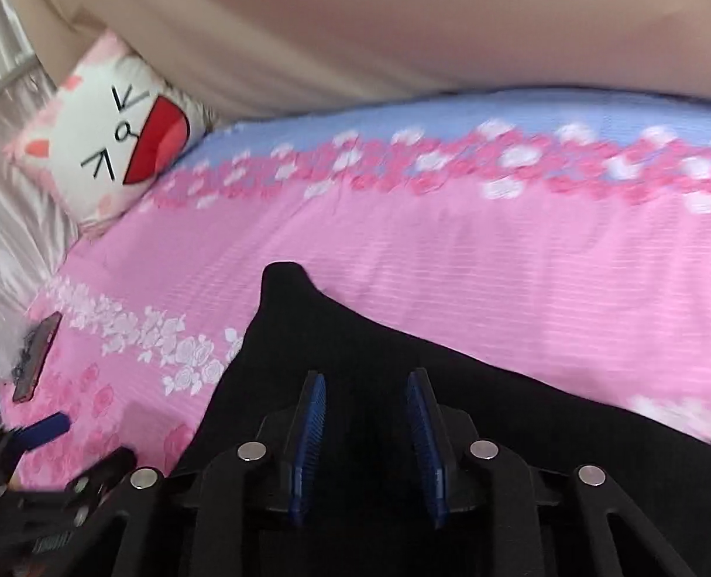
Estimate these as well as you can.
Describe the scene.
A gripper with blue-lined fingers is over a black cloth lying on a pink floral sheet. A pillow with a laughing cartoon face sits at the upper left, and beige fabric stretches across the top. A small dark object lies near the left edge.
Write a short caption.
A gripper reaches toward black fabric on a colorful floral bedsheet.
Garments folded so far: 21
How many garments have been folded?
21 garments
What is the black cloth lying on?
A pink floral sheet
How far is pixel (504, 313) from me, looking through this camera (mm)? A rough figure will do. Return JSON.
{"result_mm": 192}
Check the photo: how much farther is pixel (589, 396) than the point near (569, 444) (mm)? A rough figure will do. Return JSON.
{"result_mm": 24}
